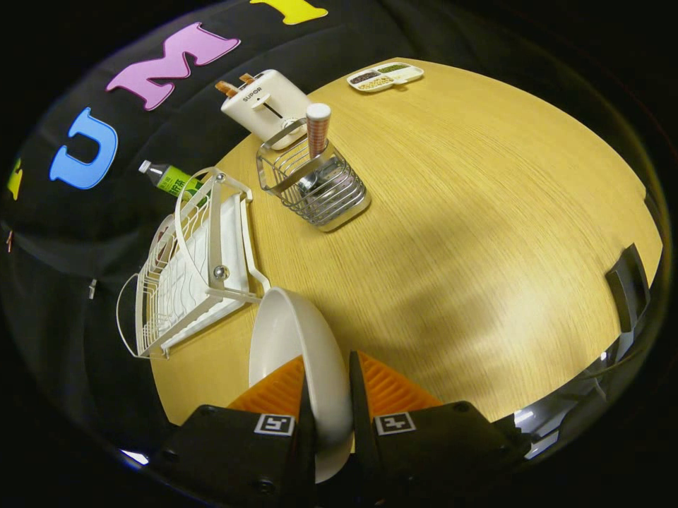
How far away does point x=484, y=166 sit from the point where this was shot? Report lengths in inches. 7.2 inches.
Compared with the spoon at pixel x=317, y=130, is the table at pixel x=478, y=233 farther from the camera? Yes.
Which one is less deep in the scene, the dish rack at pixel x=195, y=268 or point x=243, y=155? The dish rack at pixel x=195, y=268.
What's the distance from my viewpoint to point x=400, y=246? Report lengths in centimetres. 20.4 centimetres.
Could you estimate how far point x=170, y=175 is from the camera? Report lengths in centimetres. 36.9 centimetres.
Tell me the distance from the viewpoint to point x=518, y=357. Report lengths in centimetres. 11.5 centimetres.
